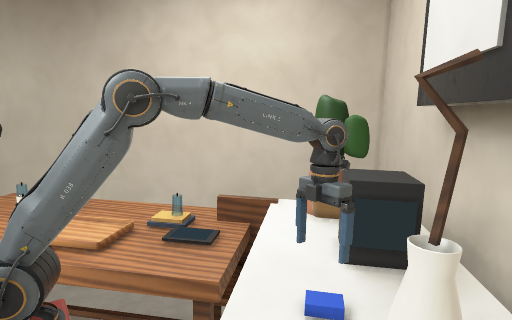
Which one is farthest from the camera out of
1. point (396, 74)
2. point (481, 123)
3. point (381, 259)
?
point (396, 74)

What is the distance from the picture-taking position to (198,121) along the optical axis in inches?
133.05

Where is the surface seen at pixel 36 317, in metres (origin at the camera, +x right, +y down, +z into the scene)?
(-0.460, 0.330, 0.695)

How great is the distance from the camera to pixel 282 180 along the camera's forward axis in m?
3.324

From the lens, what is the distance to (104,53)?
3.440 metres

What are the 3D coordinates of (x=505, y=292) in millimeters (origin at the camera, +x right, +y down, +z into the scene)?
(820, 435, 1090)

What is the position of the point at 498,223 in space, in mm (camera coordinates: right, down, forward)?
(839, 220, 1149)

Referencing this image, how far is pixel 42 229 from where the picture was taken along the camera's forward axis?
0.593 m

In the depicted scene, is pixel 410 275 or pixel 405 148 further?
pixel 405 148

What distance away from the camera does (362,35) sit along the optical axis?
302.2 cm

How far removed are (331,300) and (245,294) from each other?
0.243m

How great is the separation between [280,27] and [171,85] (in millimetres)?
2757

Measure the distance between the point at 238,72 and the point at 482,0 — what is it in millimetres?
2415

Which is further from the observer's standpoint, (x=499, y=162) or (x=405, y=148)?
(x=405, y=148)

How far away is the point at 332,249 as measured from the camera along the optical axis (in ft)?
4.215

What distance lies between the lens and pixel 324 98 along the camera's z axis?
167.7cm

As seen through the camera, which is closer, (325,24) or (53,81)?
(325,24)

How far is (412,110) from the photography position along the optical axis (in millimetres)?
2179

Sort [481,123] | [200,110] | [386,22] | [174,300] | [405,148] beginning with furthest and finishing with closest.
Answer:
[386,22] > [174,300] > [405,148] > [481,123] > [200,110]

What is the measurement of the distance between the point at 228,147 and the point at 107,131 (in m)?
2.771

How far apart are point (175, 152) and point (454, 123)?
10.562 feet

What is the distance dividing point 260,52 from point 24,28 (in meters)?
2.568

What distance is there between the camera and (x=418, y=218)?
110.0 centimetres
